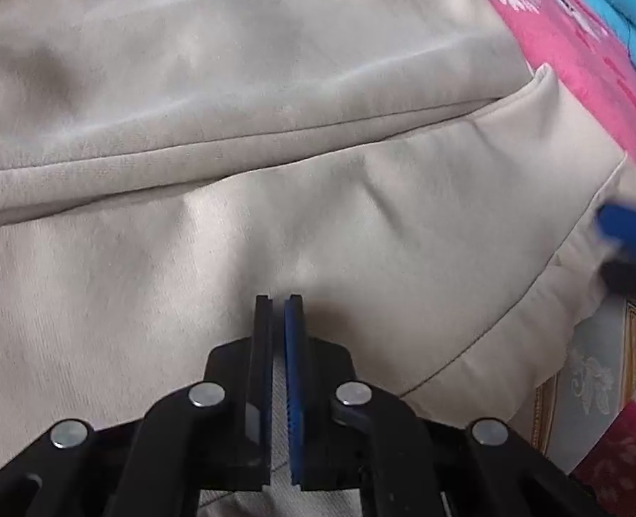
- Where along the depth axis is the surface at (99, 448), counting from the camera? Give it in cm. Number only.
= 6.9
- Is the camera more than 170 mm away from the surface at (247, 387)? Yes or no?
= no
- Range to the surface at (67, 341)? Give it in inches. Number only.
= 3.8
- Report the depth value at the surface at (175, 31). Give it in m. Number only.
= 0.161
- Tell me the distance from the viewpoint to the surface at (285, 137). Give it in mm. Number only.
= 148
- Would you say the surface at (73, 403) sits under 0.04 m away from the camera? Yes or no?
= no
